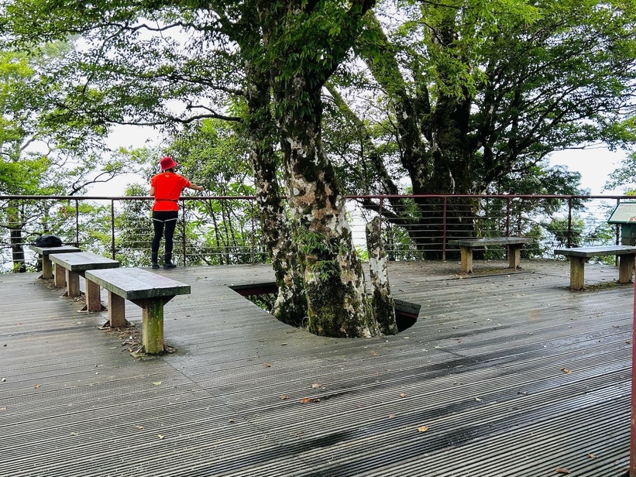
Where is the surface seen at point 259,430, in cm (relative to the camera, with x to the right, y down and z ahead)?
(-29, 94, 278)

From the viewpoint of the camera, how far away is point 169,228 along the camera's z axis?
26.0 feet

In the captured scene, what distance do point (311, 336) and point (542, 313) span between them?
2.39 m

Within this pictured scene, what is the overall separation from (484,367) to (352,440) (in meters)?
1.49

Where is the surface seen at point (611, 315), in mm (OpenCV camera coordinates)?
(2840, 745, 5421)

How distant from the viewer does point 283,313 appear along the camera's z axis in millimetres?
6401

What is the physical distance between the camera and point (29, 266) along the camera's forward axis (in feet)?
54.6

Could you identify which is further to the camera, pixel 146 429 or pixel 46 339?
pixel 46 339

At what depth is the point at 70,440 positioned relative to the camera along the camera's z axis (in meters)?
2.68

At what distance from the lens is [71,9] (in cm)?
625

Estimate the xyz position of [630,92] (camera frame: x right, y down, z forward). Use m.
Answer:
(6.80, -3.18, 12.13)

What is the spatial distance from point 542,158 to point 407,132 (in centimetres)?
421

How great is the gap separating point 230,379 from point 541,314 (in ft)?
11.0

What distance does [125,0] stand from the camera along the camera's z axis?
5.87m

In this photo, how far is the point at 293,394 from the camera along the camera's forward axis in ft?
10.8

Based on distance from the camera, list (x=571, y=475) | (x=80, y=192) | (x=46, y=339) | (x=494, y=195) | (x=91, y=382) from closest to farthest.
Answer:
(x=571, y=475)
(x=91, y=382)
(x=46, y=339)
(x=494, y=195)
(x=80, y=192)

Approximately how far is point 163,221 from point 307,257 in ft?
11.6

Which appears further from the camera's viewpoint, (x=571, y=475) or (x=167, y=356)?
(x=167, y=356)

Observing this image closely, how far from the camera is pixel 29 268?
16912 mm

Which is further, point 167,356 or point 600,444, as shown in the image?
point 167,356

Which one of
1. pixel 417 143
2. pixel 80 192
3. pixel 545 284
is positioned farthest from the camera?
pixel 80 192

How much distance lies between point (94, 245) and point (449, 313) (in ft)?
42.3

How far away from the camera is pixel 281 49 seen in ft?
15.0
